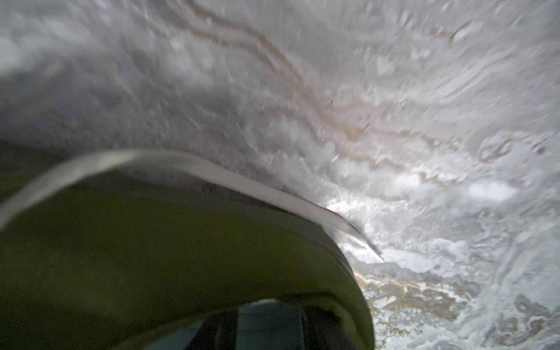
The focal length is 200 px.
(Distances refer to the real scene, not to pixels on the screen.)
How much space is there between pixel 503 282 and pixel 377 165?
137 mm

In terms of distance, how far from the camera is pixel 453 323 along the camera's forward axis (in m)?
0.151

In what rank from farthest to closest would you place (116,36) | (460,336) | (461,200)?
(460,336), (461,200), (116,36)

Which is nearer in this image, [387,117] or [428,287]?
[387,117]

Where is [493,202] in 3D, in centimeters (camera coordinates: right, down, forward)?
(14.3, 1.9, 12.6)

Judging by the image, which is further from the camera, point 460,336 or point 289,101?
point 460,336

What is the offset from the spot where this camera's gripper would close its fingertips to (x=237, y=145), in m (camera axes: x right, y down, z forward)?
(-0.019, -0.064, 0.011)

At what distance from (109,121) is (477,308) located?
271 millimetres

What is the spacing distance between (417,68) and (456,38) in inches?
0.94

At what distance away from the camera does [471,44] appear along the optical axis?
0.104 m

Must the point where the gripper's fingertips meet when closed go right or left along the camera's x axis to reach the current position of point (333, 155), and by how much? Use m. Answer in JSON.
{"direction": "right", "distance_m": 0.034}

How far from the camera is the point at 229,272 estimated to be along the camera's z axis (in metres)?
0.084

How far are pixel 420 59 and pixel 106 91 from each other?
0.526 feet

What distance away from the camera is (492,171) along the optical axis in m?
0.121

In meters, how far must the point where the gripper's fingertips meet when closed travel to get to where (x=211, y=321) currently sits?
0.037

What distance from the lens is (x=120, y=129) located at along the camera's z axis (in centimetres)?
10.0

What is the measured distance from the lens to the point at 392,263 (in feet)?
0.433

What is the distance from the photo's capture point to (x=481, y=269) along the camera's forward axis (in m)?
0.139

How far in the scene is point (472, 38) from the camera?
0.338 ft

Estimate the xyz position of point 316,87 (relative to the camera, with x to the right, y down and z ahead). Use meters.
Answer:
(0.023, -0.041, 0.102)

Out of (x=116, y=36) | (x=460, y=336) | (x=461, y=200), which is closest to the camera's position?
(x=116, y=36)

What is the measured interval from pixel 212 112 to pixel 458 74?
134mm

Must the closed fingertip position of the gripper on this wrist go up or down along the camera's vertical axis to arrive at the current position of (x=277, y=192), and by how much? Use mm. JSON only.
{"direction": "up", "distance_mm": 39}

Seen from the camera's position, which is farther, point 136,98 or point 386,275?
point 386,275

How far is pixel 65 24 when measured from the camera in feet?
0.288

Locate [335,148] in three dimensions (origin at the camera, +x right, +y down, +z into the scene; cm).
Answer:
(3.6, -1.2, 11.0)

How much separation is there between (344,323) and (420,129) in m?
0.104
